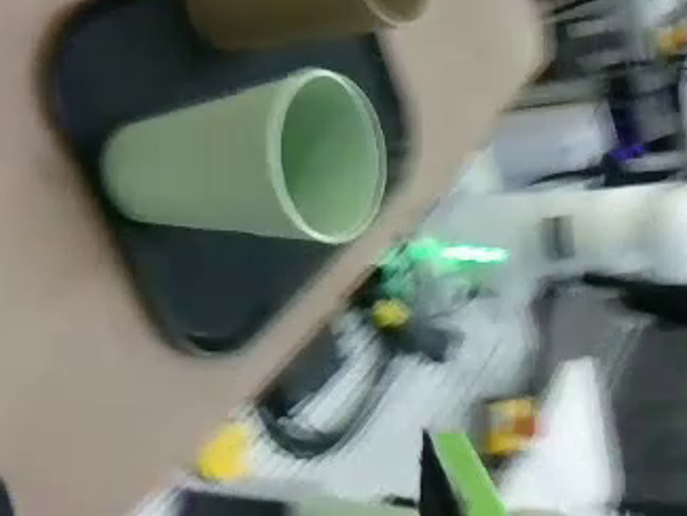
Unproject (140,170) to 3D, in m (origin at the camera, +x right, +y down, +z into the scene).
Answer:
(-0.114, -0.049, 0.421)

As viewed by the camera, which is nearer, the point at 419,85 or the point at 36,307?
the point at 36,307

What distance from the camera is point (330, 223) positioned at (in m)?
0.407

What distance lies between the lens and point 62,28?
416mm

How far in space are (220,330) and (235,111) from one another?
8.51 inches

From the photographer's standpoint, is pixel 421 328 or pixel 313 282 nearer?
pixel 313 282

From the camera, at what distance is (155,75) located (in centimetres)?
48.7

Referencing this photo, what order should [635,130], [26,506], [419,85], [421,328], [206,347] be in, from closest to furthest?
[26,506] → [206,347] → [419,85] → [421,328] → [635,130]

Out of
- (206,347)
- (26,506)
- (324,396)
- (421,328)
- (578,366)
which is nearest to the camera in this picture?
(26,506)

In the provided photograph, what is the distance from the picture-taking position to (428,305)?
971mm

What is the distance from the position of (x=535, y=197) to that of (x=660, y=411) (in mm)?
2571

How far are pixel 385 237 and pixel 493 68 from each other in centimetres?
31.6

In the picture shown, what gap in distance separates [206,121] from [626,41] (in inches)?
85.50

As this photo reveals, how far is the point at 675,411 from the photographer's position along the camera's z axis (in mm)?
3126

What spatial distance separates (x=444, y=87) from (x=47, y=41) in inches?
18.87

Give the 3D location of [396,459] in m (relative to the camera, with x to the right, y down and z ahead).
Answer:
(0.074, 0.267, 0.996)

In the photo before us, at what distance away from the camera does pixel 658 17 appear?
2117mm

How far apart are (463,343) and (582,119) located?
132.2 cm

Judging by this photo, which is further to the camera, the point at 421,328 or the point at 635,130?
the point at 635,130

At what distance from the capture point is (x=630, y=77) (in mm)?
2357

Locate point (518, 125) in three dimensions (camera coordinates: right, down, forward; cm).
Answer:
(51.6, -37.3, 217.4)

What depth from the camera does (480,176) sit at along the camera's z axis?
111.6 cm

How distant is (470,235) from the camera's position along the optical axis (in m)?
1.014
